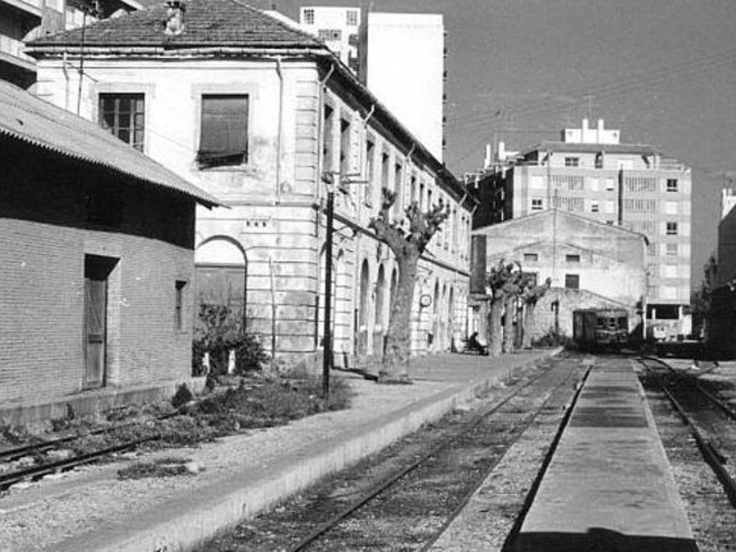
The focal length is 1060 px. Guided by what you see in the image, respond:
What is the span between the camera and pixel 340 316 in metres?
30.1

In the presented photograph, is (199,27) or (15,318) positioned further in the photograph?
(199,27)

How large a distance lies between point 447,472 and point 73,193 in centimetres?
756

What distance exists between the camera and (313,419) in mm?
17148

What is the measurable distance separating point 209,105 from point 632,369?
20.6 meters

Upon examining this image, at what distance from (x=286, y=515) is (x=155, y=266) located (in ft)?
36.3

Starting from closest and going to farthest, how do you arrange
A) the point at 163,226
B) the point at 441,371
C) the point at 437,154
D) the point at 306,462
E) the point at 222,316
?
the point at 306,462 → the point at 163,226 → the point at 222,316 → the point at 441,371 → the point at 437,154

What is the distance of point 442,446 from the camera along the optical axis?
15467mm

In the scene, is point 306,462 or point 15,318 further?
point 15,318

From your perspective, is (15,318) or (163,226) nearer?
(15,318)

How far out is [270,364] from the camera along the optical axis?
25814mm

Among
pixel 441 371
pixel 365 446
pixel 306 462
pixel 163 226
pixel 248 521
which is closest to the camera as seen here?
pixel 248 521

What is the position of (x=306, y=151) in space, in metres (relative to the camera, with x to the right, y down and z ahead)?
(-1.56, -3.14, 26.92)

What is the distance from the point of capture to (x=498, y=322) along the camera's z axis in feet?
153

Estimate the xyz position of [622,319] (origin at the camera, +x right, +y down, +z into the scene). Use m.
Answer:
(15.46, 2.63, 63.83)

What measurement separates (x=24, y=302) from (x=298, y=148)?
42.1 feet

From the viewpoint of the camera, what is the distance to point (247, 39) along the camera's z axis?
2725 centimetres

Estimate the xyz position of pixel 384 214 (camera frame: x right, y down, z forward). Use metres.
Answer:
(0.41, -1.50, 26.01)

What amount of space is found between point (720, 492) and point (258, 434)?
6509 mm

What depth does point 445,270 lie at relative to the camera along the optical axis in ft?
165

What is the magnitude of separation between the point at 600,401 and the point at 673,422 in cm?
404

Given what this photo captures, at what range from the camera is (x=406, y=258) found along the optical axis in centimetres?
2578

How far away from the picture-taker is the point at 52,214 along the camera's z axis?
1586cm
